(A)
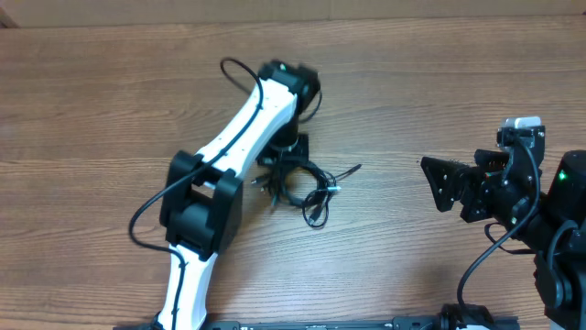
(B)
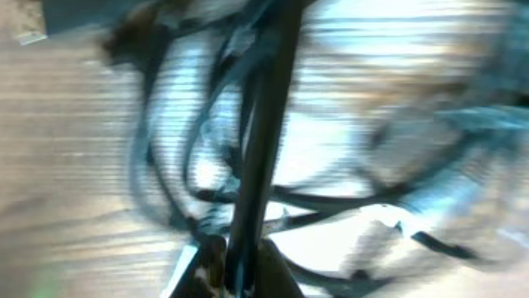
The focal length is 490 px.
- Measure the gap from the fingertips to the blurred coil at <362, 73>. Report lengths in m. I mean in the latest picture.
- 0.088 meters
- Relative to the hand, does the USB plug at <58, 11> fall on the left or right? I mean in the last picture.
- Left
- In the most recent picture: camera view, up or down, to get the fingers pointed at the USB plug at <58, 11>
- Up
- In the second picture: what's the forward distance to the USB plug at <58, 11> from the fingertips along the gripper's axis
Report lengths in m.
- 0.078 meters
